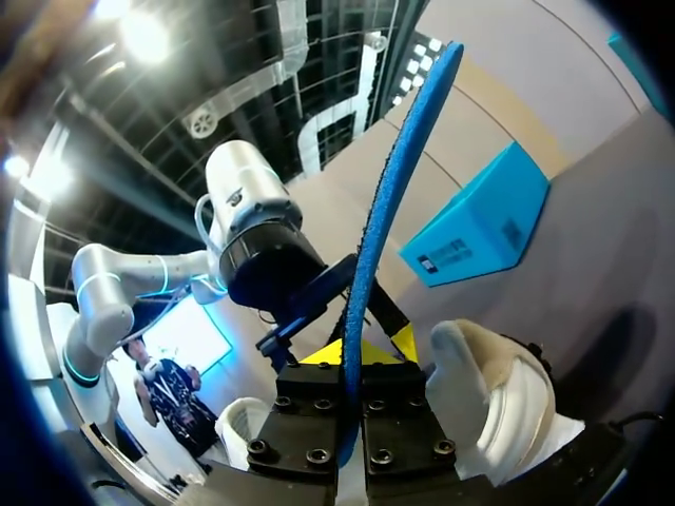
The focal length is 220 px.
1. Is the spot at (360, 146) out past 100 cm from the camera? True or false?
True.
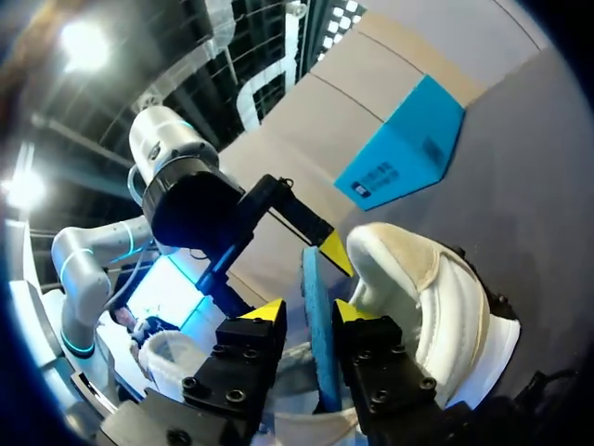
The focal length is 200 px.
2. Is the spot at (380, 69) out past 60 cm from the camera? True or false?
True.
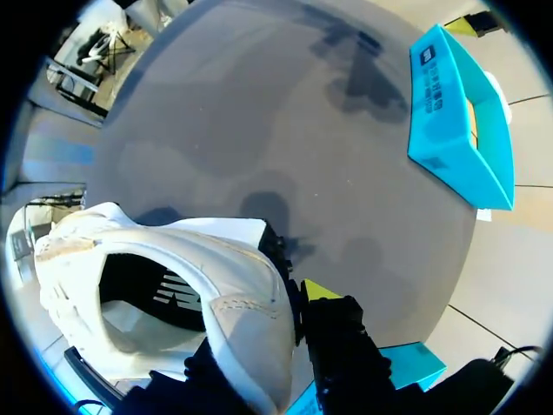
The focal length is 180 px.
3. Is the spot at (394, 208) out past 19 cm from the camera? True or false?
True.
